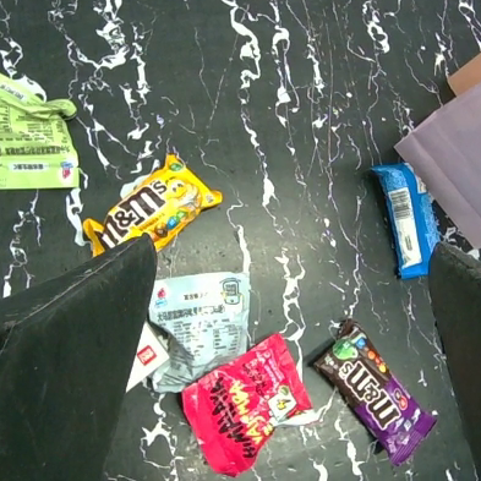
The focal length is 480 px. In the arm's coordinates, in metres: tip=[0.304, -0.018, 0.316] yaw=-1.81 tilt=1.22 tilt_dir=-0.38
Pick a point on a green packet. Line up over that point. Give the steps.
Green packet: pixel (18, 149)
Where the gripper would land: (172, 311)
Offset right in the picture: about -0.136 m
Offset up in the picture: about 0.128 m
Picture right, in the arm's axes = (cos(yaw), sin(yaw)) = (cos(-1.81), sin(-1.81)) = (-0.237, -0.972)
Picture up, in the arm's axes = (-sin(yaw), cos(yaw)) = (0.972, -0.237)
Move = offset right * picture right + offset up * picture up = -0.136 * (-0.237, -0.972) + 0.128 * (0.972, -0.237) = (0.157, 0.102) m
New position = tip + move = (0.304, -0.018) + (0.157, 0.102) = (0.461, 0.084) m
Distance to move = sqrt(0.157^2 + 0.102^2) = 0.187 m
Lined up already (within 0.02 m)? 0.187 >= 0.02, so no
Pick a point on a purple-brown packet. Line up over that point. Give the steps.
Purple-brown packet: pixel (354, 365)
Where the gripper would land: (172, 311)
Offset right in the picture: about 0.167 m
Offset up in the picture: about -0.043 m
Picture right, in the arm's axes = (cos(yaw), sin(yaw)) = (cos(-1.81), sin(-1.81)) = (-0.237, -0.972)
Picture up, in the arm's axes = (-sin(yaw), cos(yaw)) = (0.972, -0.237)
Move = offset right * picture right + offset up * picture up = 0.167 * (-0.237, -0.972) + (-0.043) * (0.972, -0.237) = (-0.081, -0.152) m
New position = tip + move = (0.304, -0.018) + (-0.081, -0.152) = (0.223, -0.170) m
Distance to move = sqrt((-0.081)^2 + (-0.152)^2) = 0.172 m
Lined up already (within 0.02 m)? 0.172 >= 0.02, so no
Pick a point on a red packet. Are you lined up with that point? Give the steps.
Red packet: pixel (234, 406)
Where the gripper would land: (172, 311)
Offset right in the picture: about 0.058 m
Offset up in the picture: about -0.076 m
Picture right, in the arm's axes = (cos(yaw), sin(yaw)) = (cos(-1.81), sin(-1.81)) = (-0.237, -0.972)
Picture up, in the arm's axes = (-sin(yaw), cos(yaw)) = (0.972, -0.237)
Move = offset right * picture right + offset up * picture up = 0.058 * (-0.237, -0.972) + (-0.076) * (0.972, -0.237) = (-0.088, -0.038) m
New position = tip + move = (0.304, -0.018) + (-0.088, -0.038) = (0.216, -0.056) m
Distance to move = sqrt((-0.088)^2 + (-0.038)^2) = 0.096 m
Lined up (within 0.02 m)? 0.096 >= 0.02, so no
